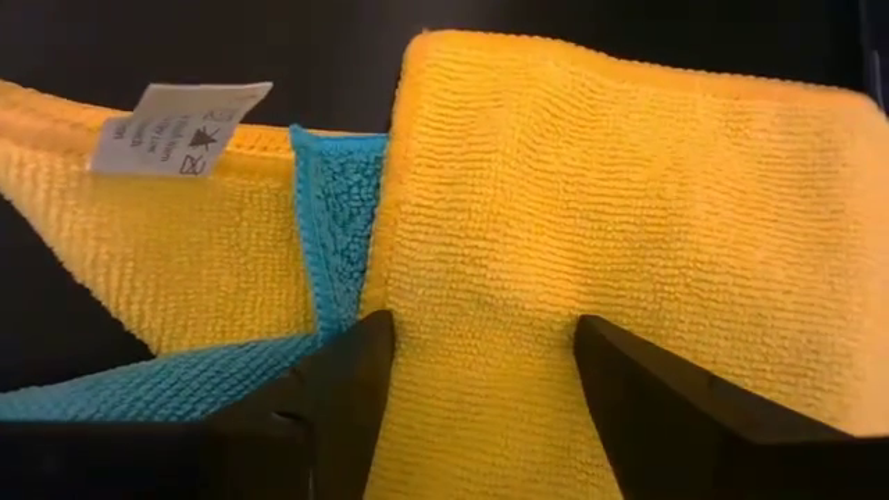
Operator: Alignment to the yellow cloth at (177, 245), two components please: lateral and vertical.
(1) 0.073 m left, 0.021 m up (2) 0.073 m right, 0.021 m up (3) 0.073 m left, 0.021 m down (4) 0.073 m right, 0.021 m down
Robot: (1)
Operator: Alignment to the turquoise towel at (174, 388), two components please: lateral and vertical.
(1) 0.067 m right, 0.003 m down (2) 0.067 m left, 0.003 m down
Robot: (2)
